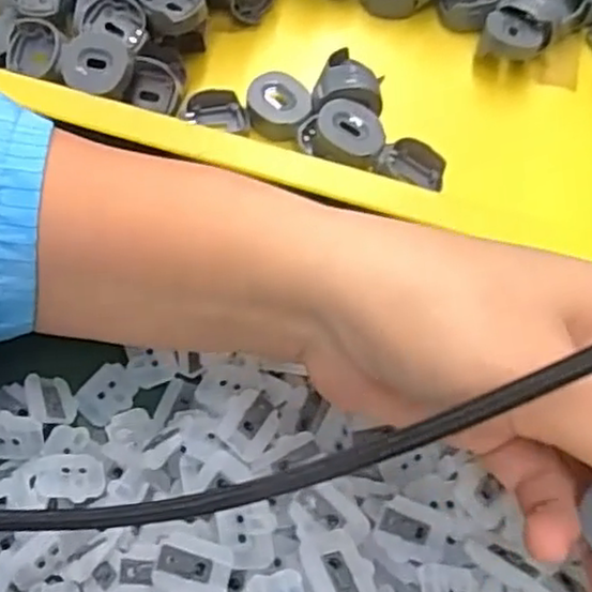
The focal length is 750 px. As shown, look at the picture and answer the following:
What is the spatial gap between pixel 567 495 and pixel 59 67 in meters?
0.235

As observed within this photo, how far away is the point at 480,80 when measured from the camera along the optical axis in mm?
351

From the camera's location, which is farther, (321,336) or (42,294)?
(42,294)

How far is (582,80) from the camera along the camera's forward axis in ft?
1.158

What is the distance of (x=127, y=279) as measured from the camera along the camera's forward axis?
0.214 meters

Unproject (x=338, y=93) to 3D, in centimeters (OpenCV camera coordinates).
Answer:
(1.7, -8.2, 30.7)

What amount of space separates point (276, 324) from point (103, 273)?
0.180ft

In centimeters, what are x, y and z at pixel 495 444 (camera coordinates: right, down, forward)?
(5.6, 4.2, 21.8)

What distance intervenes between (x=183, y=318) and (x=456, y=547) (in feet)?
0.356

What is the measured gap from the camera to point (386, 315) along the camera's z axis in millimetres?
181

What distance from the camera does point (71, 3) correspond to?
315mm

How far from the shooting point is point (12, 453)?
0.245 metres

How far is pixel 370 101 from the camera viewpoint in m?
0.310

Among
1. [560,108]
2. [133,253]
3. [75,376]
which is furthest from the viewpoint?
[560,108]

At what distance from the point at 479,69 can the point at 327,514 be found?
0.229 metres

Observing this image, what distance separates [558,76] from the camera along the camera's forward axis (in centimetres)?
35.3

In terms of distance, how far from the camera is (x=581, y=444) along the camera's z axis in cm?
17.5

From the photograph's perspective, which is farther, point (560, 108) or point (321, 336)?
point (560, 108)

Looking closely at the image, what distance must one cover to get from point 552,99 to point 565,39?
0.034m

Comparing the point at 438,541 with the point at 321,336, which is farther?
the point at 438,541

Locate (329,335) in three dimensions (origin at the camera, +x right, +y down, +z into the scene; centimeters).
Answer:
(0.8, 1.0, 19.5)

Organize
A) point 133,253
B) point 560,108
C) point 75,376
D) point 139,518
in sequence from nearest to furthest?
point 139,518, point 133,253, point 75,376, point 560,108

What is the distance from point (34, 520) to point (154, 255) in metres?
0.078
